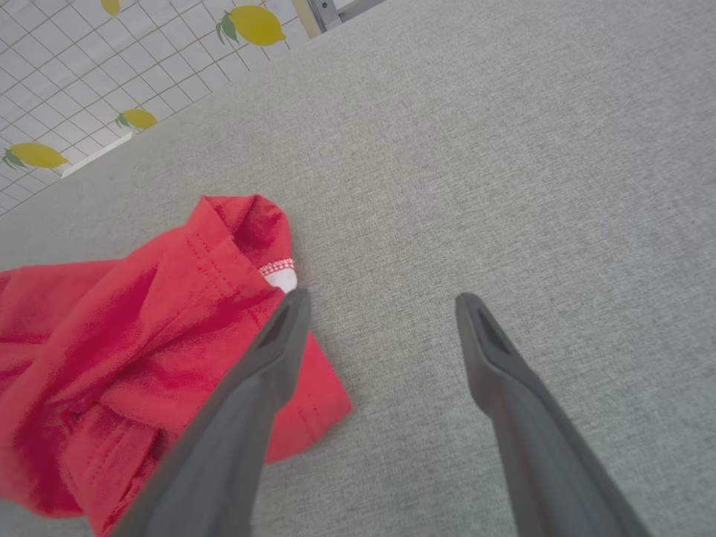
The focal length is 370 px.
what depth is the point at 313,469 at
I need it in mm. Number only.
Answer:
149
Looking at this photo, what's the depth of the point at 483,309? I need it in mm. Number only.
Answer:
95
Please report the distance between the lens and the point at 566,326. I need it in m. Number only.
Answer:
0.143
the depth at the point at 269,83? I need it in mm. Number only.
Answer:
301
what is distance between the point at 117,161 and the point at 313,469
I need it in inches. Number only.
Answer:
12.9
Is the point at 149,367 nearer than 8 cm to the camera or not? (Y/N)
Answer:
N
